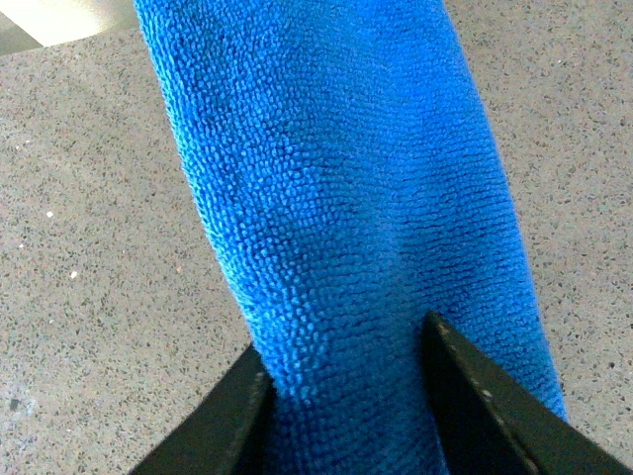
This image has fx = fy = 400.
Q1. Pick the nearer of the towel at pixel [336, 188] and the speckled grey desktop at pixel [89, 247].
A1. the towel

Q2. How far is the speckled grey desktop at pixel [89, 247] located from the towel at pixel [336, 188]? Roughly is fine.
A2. 25 cm

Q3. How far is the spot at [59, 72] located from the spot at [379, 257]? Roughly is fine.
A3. 35 cm

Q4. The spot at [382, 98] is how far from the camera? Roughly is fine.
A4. 12 cm

